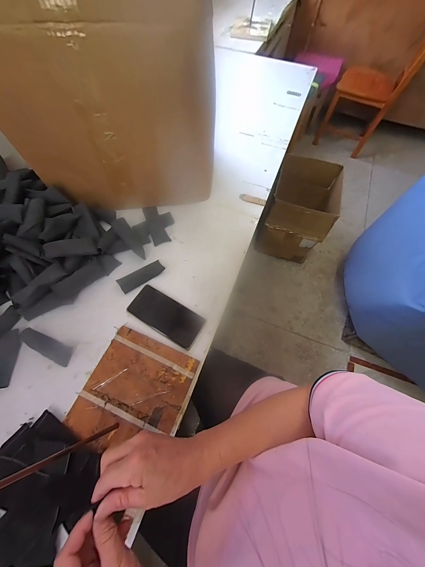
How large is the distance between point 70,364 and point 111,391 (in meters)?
0.107

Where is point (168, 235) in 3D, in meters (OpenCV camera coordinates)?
(-0.114, -0.124, 0.546)

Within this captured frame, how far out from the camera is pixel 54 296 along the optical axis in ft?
1.439

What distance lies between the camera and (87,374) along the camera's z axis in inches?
16.18

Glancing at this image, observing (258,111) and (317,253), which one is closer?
(258,111)

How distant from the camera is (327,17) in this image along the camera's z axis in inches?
63.84

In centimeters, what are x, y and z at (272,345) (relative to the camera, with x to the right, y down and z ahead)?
(33.9, 35.3, 119.8)

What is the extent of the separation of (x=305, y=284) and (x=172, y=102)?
48.61 inches

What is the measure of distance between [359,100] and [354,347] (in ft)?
5.978

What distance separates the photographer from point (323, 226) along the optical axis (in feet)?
3.617

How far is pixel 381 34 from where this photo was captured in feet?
5.167

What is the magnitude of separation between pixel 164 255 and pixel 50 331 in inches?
11.39

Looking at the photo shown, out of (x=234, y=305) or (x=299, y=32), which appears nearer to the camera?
(x=234, y=305)

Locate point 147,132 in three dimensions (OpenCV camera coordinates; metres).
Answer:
(-0.129, -0.301, 0.419)

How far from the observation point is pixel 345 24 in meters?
1.616

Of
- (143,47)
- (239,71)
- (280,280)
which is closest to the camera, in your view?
(143,47)

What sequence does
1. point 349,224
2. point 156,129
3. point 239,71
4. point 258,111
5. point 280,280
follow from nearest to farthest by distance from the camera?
point 156,129, point 258,111, point 239,71, point 280,280, point 349,224

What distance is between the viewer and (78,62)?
0.316m

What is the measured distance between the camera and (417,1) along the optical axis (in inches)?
55.06

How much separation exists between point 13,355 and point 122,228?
0.340m

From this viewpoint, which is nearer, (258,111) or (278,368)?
(258,111)

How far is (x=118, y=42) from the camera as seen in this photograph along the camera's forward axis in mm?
312

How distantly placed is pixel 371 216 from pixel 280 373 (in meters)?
1.384
